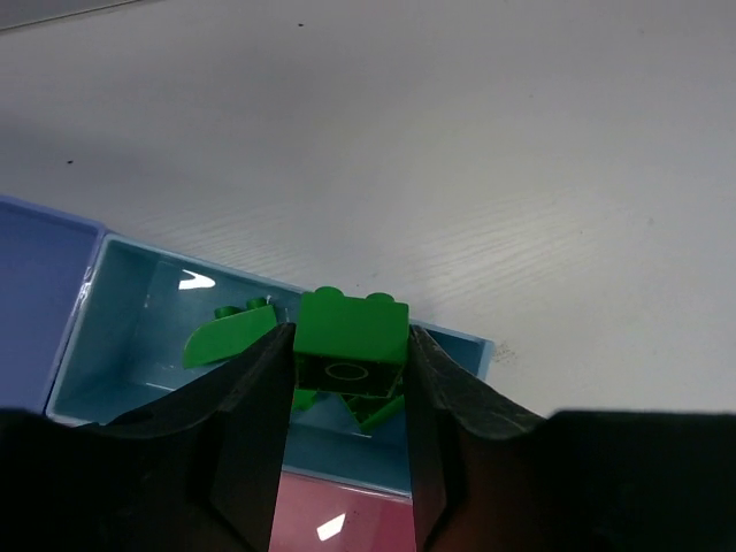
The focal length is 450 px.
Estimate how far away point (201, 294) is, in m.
0.24
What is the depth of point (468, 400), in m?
0.08
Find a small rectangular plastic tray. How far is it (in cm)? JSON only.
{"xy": [152, 296], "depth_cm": 23.8}
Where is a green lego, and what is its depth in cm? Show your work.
Pixel: (351, 339)
Edge pixels: (294, 336), (406, 348)
Size in pixels = sqrt((406 - 294)^2 + (348 - 336)^2) = 113 px
True size ≈ 3.1 cm
Depth = focal length * true size / size in pixels = 450 * 3.1 / 113 = 12.3 cm
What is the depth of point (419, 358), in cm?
11.1
